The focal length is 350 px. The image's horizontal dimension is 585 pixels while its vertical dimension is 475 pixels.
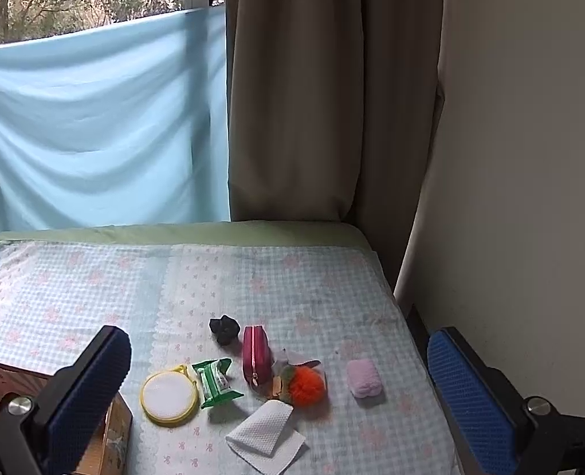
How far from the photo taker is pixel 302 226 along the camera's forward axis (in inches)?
40.67

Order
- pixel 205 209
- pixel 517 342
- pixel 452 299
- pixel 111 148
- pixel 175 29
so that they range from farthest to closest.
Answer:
pixel 205 209 → pixel 111 148 → pixel 175 29 → pixel 452 299 → pixel 517 342

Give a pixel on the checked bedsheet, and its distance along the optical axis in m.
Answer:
[220, 286], 0.811 m

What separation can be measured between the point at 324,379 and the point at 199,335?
0.884ft

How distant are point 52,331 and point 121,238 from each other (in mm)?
367

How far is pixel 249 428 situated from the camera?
0.513 metres

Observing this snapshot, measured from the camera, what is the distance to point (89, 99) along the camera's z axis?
0.952 metres

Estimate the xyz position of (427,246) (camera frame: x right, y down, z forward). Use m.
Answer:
(0.382, 0.025, 0.944)

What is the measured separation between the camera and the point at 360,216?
3.473 ft

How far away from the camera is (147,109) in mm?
1015

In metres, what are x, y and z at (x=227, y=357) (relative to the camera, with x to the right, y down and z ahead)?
(-0.118, 0.221, 0.612)

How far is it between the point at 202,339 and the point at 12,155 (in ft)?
3.455

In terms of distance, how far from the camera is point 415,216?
1.010 m

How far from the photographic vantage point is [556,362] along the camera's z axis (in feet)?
1.465

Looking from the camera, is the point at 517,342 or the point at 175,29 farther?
the point at 175,29

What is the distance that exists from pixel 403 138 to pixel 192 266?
2.132 ft

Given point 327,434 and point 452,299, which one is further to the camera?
point 452,299

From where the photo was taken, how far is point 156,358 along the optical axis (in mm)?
634
